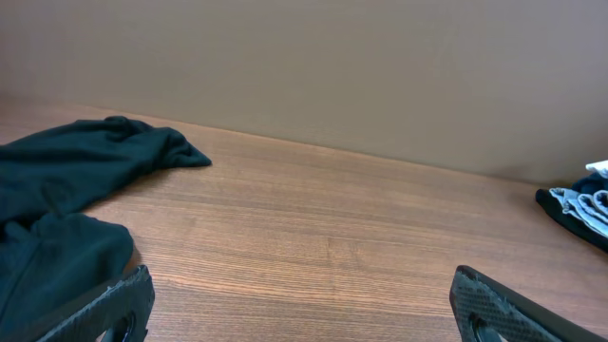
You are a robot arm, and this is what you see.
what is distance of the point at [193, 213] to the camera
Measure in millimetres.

374 mm

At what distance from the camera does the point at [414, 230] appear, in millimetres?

451 mm

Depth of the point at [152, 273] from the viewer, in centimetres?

28.9 cm

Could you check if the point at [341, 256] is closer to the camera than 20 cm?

no

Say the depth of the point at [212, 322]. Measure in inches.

10.3 in

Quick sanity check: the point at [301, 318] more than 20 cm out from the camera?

yes

